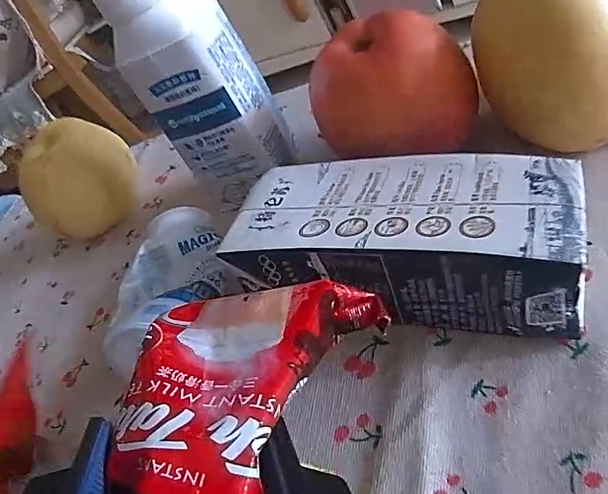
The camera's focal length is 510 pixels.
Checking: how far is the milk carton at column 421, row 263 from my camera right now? 15.2 centimeters.
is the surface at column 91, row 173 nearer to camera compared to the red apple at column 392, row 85 No.
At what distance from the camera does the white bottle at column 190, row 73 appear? 21.1 centimeters.
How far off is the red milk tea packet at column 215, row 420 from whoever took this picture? 10.3 centimeters.
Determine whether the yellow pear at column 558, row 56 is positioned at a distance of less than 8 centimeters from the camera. No.
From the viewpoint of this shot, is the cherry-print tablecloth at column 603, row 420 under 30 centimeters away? Yes.
